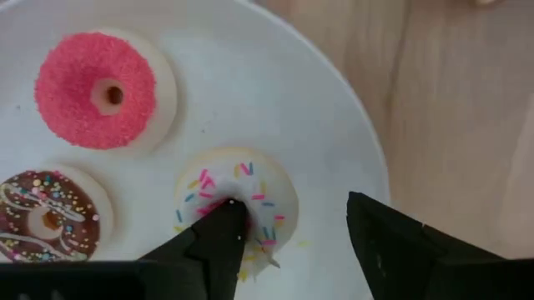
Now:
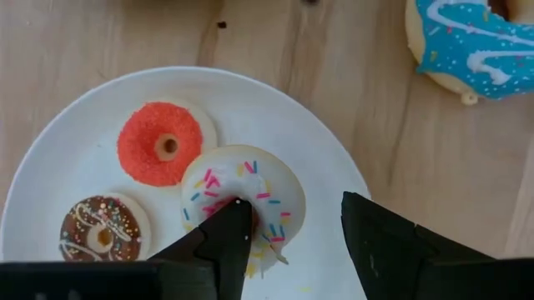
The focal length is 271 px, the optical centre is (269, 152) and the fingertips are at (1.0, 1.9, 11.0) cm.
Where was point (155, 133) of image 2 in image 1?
[88, 79]
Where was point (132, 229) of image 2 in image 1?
[83, 206]
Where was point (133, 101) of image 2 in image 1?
[44, 30]
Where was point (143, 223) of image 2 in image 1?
[98, 197]
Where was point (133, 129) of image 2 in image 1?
[54, 75]
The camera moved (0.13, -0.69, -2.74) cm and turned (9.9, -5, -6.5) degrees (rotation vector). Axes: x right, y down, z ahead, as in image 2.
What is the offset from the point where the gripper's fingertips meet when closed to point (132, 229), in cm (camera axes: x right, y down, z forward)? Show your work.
In image 1: (83, 206)
Lens distortion: small
Corrected for the turn = (83, 206) rotated by (-9.9, 5, 6.5) degrees = (102, 232)
Disparity in x = 102 - 132 = -30 px
Pixels from centre = 102 - 269 = -167 px
Depth = (focal length * move right - pixels from centre * move ahead) / disparity = (271 * 0.13 - (-167) * (-2.74)) / (-30) = (35.23 - 457.58) / (-30) = -422.35 / (-30) = 14.1 cm
Right of the camera = (x - centre x) * depth / focal length = (132 - 269) * 14.1 / 271 = -7.1 cm
Down from the camera = (y - centre y) * depth / focal length = (229 - 152) * 14.1 / 271 = 4.0 cm
Offset = (right, down, depth) - fingertips = (-7.1, 4.0, 14.1) - (1.0, 1.9, 11.0) = (-8.1, 2.1, 3.1) cm
Between the fingers? no
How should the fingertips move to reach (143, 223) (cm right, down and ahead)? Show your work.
In image 1: (98, 197)
Lens distortion: small
Corrected for the turn = (98, 197) rotated by (-9.9, 5, 6.5) degrees = (117, 225)
Disparity in x = 117 - 143 = -26 px
Pixels from centre = 117 - 269 = -152 px
Depth = (focal length * move right - pixels from centre * move ahead) / disparity = (271 * 0.13 - (-152) * (-2.74)) / (-26) = (35.23 - 416.48) / (-26) = -381.25 / (-26) = 14.7 cm
Right of the camera = (x - centre x) * depth / focal length = (143 - 269) * 14.7 / 271 = -6.8 cm
Down from the camera = (y - centre y) * depth / focal length = (223 - 152) * 14.7 / 271 = 3.9 cm
Offset = (right, down, depth) - fingertips = (-6.8, 3.9, 14.7) - (1.0, 1.9, 11.0) = (-7.8, 2.0, 3.7) cm
Between the fingers? no
